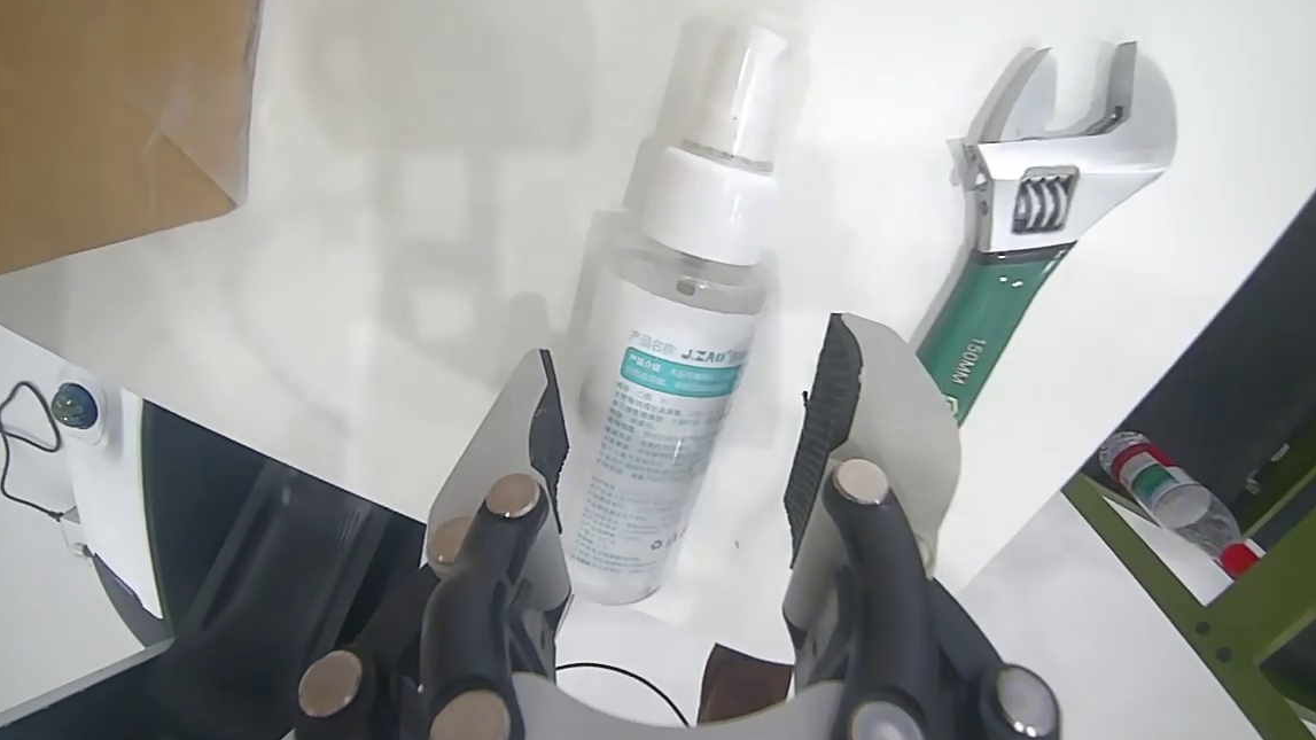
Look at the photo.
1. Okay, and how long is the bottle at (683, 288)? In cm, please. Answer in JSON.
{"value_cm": 14}
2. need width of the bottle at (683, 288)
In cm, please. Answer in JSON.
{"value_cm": 4}
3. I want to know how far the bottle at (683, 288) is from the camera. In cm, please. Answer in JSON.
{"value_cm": 12}
